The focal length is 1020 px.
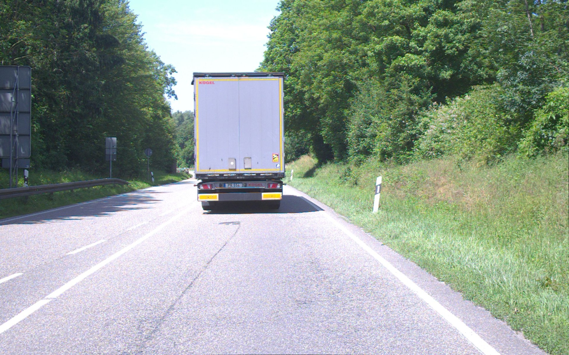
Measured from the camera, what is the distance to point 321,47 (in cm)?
7173

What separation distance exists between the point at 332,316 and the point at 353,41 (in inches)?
2383

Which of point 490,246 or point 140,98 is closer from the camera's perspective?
point 490,246

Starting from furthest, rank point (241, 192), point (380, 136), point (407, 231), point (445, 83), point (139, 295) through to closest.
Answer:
point (380, 136) > point (445, 83) > point (241, 192) > point (407, 231) > point (139, 295)

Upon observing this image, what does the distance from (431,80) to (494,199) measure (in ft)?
82.4

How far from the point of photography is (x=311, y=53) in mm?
78965

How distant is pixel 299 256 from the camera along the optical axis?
16037 mm

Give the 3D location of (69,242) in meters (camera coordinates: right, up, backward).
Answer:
(-4.04, -1.30, -19.26)

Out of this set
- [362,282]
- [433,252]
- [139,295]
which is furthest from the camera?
[433,252]

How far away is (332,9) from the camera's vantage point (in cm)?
7778

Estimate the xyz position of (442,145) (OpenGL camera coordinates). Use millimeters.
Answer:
(6397, 1154, -40712)

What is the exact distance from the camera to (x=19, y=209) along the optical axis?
3090 centimetres

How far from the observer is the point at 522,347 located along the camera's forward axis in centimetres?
830

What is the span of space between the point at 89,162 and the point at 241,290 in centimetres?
5760

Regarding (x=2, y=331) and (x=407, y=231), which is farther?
(x=407, y=231)

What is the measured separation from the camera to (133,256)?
16081mm

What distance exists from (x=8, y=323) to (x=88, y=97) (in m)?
54.8

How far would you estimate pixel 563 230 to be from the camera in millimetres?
16475

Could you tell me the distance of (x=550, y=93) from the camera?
25136mm

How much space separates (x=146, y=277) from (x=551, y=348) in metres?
6.45

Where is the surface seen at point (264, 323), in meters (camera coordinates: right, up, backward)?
(-0.17, -1.38, -9.47)

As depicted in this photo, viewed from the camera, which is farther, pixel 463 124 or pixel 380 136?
pixel 380 136

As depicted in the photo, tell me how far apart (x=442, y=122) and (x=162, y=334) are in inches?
1362
